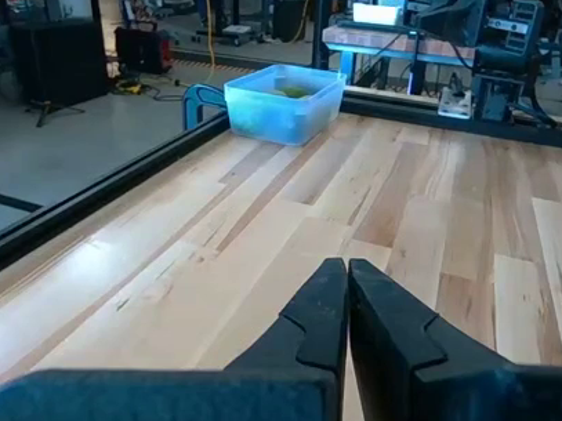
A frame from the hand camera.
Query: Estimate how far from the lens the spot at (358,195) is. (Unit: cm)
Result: Somewhere near 48.5cm.
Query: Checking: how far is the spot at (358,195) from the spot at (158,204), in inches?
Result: Estimated: 8.2in.
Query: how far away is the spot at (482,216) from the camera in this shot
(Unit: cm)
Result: That's 45.2cm.
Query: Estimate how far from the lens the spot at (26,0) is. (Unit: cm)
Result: Its depth is about 345.9cm.
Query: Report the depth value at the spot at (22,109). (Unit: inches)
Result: The spot at (22,109) sits about 131.9in away.
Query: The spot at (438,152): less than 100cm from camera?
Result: yes
